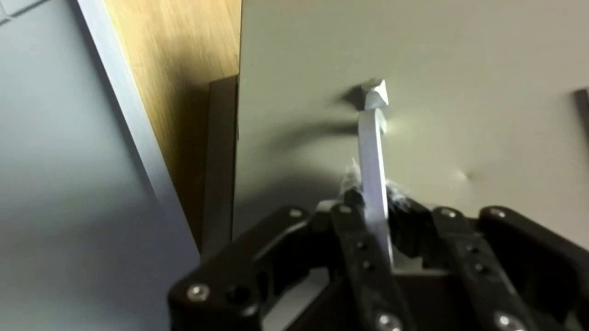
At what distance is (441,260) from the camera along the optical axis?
0.097 metres

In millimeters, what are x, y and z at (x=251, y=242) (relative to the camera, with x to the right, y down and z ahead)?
(-14, 24, 105)

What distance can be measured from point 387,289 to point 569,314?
5.6 cm

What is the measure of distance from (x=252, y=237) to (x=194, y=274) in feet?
0.073

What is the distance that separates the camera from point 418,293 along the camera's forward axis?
3.45 inches

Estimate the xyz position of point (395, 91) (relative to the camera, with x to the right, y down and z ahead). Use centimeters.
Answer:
(5.4, -4.1, 18.6)

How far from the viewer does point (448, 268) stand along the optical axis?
0.091 m

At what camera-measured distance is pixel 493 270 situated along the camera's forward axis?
8.7 cm

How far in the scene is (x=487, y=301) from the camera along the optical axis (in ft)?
0.243

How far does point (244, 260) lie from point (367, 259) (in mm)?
35

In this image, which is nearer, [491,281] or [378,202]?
[491,281]

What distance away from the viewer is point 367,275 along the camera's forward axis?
8.4cm

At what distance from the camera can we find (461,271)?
0.286ft

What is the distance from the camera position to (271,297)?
4.23 inches

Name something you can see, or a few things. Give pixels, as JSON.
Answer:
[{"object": "silver handle", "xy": [370, 151]}]

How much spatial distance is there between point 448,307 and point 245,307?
51 millimetres

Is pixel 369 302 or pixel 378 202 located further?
pixel 378 202
